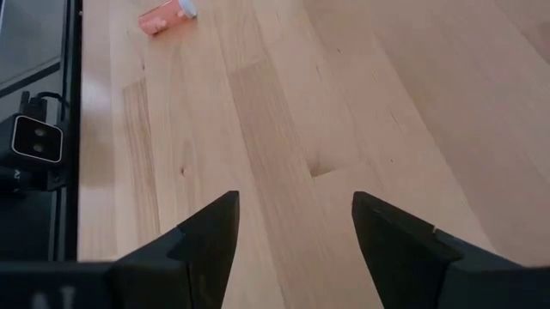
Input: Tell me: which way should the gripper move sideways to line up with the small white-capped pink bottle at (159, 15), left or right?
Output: Left
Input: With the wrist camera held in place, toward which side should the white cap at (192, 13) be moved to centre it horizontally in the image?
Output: Right
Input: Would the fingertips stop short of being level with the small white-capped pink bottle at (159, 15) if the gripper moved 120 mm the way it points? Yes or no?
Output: Yes
